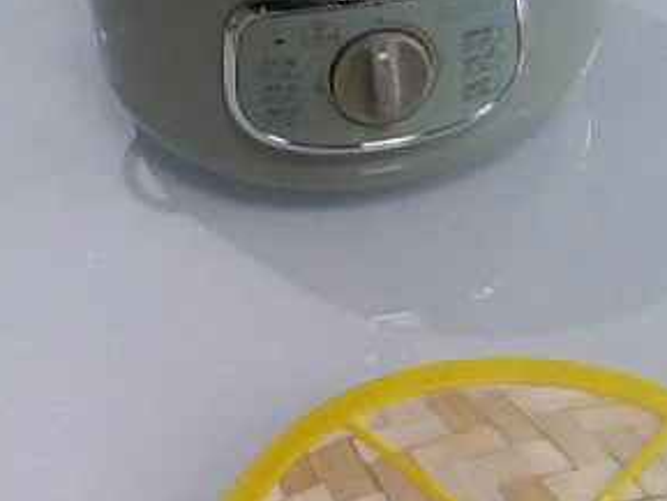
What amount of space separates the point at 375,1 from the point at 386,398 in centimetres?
15.0

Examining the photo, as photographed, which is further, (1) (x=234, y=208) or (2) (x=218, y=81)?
(1) (x=234, y=208)

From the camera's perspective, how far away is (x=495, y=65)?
1.560ft

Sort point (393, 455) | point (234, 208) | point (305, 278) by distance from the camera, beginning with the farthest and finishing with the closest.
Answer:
point (234, 208)
point (305, 278)
point (393, 455)

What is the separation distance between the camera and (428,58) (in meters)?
0.458

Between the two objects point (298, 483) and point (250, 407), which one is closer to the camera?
point (298, 483)

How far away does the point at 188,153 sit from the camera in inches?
20.51

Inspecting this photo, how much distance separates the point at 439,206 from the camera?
0.535 meters

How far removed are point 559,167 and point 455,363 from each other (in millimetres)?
144

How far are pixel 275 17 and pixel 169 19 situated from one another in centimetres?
5.2

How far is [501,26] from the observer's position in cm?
46.5

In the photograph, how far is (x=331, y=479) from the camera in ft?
1.314

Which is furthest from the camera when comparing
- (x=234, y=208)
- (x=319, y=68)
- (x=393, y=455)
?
(x=234, y=208)

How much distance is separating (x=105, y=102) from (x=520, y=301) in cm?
25.0

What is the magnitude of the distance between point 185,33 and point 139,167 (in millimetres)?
115

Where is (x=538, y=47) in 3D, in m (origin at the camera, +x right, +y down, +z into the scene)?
(0.084, -0.084, 0.493)

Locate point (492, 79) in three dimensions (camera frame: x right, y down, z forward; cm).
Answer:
(6.4, -6.9, 48.0)

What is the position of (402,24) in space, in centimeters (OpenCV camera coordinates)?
(2.6, -8.6, 44.6)

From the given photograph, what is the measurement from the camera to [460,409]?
0.421m

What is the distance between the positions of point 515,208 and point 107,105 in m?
0.222

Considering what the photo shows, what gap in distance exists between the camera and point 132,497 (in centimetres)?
42.8

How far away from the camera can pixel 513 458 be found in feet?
1.299

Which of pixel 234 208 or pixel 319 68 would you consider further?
pixel 234 208
